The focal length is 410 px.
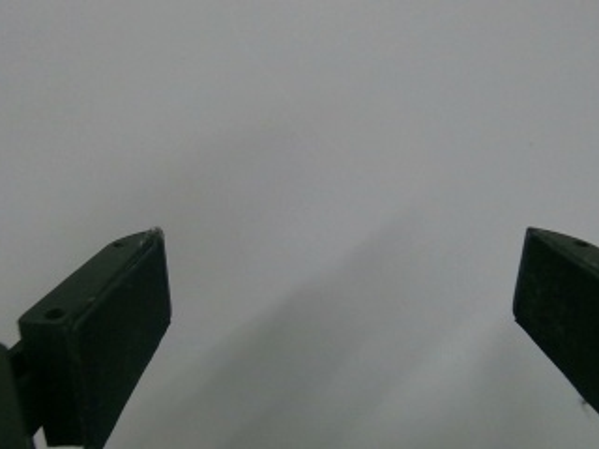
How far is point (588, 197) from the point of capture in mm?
168

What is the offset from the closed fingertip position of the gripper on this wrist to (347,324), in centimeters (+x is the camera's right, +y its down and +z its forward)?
(0.8, 2.8, 2.9)

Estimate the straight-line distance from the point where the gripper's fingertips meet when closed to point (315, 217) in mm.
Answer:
52

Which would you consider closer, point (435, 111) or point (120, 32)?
point (435, 111)

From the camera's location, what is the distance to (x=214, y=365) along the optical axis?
0.136 m

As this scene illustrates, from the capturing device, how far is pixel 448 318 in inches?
5.66

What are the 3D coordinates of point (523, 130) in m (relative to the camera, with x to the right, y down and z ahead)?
(0.103, -0.044, 0.187)

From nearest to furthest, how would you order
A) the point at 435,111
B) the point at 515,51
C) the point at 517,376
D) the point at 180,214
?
1. the point at 517,376
2. the point at 180,214
3. the point at 435,111
4. the point at 515,51

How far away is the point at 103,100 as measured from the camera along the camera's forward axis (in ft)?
0.655

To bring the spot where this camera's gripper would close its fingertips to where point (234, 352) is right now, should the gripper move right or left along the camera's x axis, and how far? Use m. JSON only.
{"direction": "left", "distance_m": 0.031}

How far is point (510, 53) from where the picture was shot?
21.3 cm

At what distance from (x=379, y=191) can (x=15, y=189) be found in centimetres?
15.6

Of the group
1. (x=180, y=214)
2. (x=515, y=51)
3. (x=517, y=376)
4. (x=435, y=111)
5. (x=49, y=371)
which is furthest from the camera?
(x=515, y=51)

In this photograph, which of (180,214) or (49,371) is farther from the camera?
(180,214)

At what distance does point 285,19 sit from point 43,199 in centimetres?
15.6

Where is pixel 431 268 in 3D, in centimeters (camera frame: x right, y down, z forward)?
(5.0, 1.7, 15.4)

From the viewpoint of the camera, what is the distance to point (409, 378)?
0.134m

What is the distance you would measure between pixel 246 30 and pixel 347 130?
9.0 centimetres

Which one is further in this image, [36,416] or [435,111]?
[435,111]

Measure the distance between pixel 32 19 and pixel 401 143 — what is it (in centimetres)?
22.1

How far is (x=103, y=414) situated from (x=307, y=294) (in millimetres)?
88

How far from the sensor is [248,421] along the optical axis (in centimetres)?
12.8

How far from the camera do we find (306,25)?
226mm

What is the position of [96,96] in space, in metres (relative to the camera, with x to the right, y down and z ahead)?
(-0.101, -0.064, 0.201)

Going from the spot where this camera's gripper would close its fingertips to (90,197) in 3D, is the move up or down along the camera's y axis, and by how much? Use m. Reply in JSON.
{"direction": "up", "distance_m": 0.019}

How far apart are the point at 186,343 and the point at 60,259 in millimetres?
63

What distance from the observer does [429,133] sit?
0.186 metres
